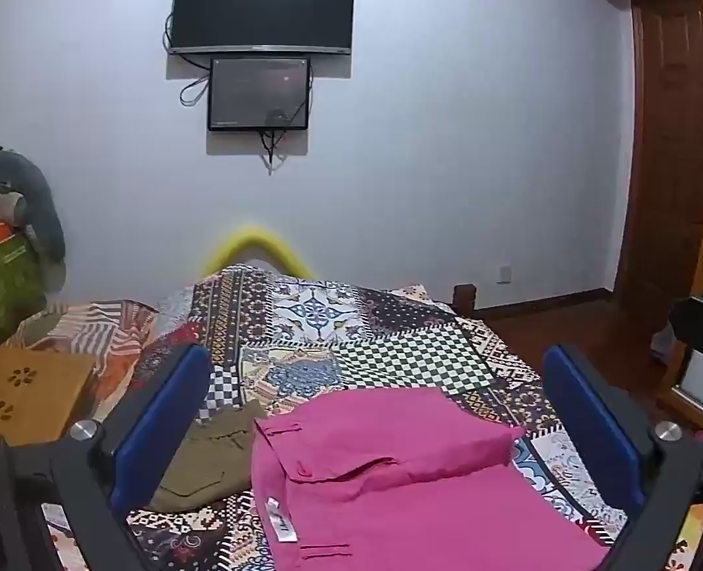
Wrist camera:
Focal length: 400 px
closer one (the spot at pixel (x=534, y=92), the spot at pixel (x=472, y=310)):
The spot at pixel (x=472, y=310).
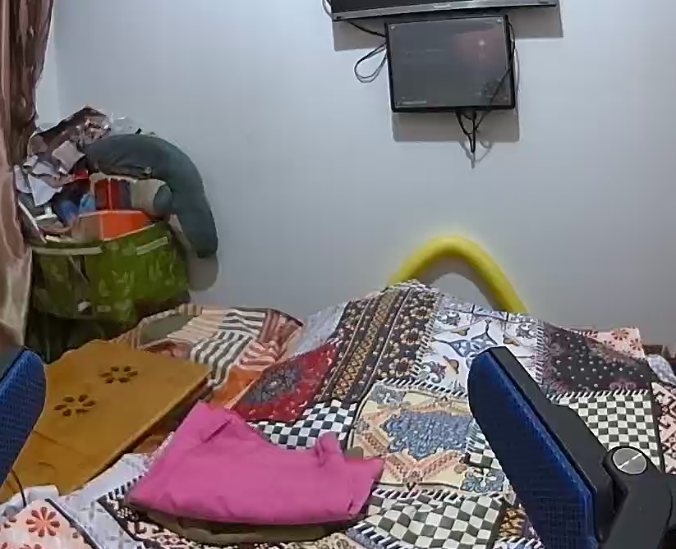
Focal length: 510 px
closer one (the spot at pixel (x=218, y=96), the spot at pixel (x=599, y=185)):
The spot at pixel (x=599, y=185).
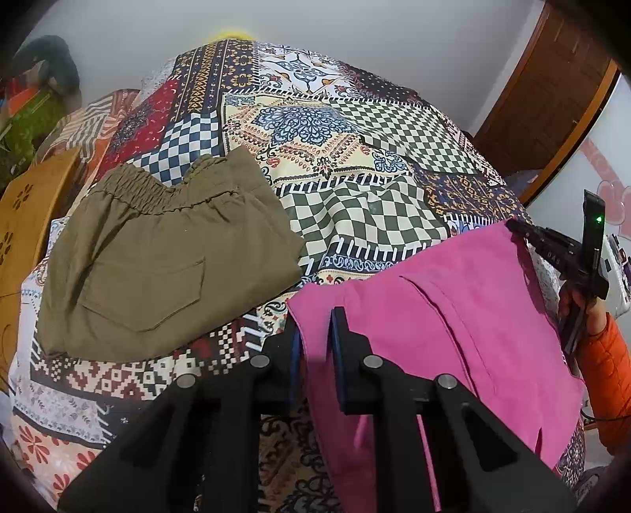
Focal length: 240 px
closer one (the spot at pixel (x=447, y=171), the spot at pixel (x=264, y=455)):
The spot at pixel (x=264, y=455).
